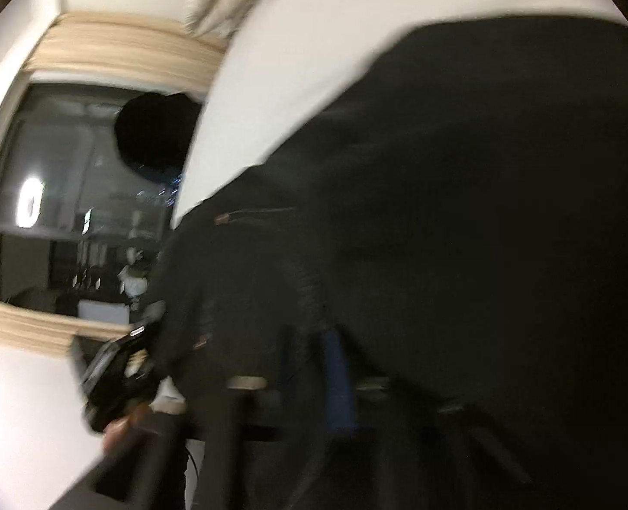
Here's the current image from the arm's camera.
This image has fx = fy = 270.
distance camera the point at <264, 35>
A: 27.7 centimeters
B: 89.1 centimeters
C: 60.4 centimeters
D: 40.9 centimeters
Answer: D: 40.9 centimeters
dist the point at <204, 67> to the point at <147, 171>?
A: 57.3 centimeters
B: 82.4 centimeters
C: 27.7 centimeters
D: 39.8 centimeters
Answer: B: 82.4 centimeters
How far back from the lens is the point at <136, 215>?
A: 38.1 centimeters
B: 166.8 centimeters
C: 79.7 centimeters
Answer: B: 166.8 centimeters
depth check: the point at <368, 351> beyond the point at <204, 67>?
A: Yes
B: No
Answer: B: No
